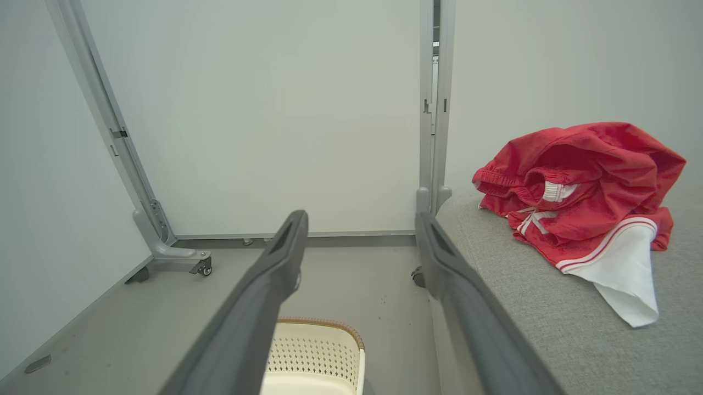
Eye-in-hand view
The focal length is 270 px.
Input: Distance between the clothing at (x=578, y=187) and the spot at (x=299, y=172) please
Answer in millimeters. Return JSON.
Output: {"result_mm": 714}
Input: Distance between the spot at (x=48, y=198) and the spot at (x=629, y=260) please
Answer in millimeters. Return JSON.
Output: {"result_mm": 1092}
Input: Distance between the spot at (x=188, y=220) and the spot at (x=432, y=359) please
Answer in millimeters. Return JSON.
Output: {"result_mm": 938}
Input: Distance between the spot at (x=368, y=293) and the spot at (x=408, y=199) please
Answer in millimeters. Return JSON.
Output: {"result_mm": 315}
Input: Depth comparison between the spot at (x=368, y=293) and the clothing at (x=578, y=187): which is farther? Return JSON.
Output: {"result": "spot at (x=368, y=293)"}
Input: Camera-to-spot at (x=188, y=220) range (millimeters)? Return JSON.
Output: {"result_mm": 1011}
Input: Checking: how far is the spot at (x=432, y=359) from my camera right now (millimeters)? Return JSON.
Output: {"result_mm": 578}
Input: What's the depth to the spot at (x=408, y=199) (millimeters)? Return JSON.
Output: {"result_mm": 873}
